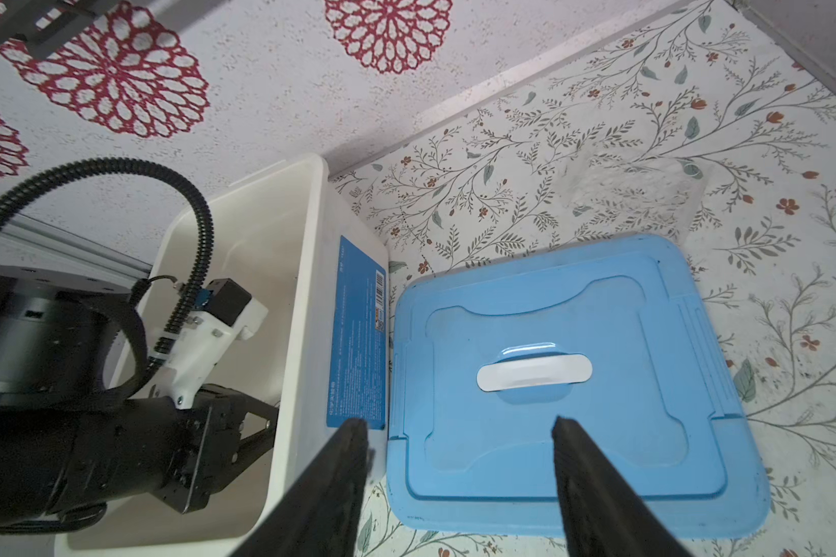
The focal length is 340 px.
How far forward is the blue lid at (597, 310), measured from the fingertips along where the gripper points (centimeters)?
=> 22.0 cm
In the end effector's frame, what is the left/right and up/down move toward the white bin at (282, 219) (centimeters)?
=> 22.4 cm left / 8.5 cm down
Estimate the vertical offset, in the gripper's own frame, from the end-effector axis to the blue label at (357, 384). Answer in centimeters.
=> 18.5 cm down
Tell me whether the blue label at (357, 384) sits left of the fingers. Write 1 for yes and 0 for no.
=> 1
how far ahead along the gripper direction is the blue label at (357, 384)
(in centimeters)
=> 18.6 cm
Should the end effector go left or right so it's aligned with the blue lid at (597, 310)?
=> right
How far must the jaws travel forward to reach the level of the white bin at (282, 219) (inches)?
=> 13.7 in
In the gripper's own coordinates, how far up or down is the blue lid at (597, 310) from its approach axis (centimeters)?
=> 12.7 cm down
